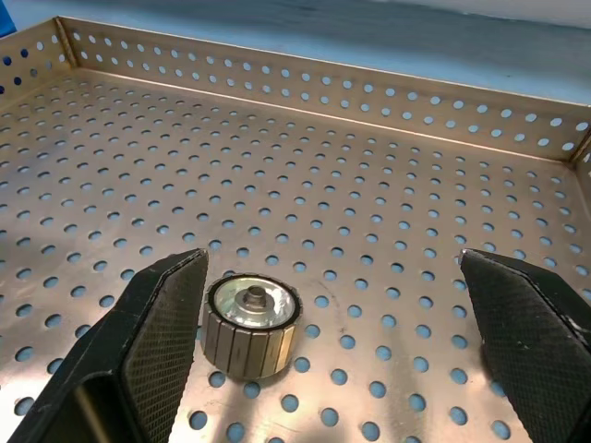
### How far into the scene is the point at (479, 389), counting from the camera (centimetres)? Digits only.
13.9

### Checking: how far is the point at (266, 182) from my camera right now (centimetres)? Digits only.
21.6

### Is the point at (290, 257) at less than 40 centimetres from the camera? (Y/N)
Y

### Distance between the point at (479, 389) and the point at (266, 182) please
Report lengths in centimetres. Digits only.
14.6

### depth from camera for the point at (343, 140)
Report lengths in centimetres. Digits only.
24.9

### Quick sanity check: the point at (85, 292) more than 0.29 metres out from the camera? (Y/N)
N

